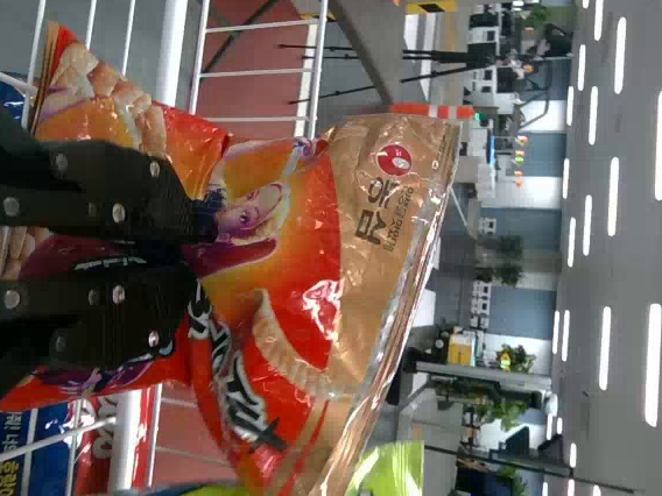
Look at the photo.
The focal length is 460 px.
the point at (216, 280) vs the point at (9, 459) nearer camera ... The point at (216, 280).
the point at (237, 288) vs the point at (87, 281) farther ... The point at (237, 288).
camera depth of the point at (277, 349) ... 0.147m.
lens-to-point at (105, 177) distance ... 0.125m.
the point at (64, 310) distance from lens ... 0.114m.
distance the point at (9, 459) to the point at (216, 280) ... 0.167m.
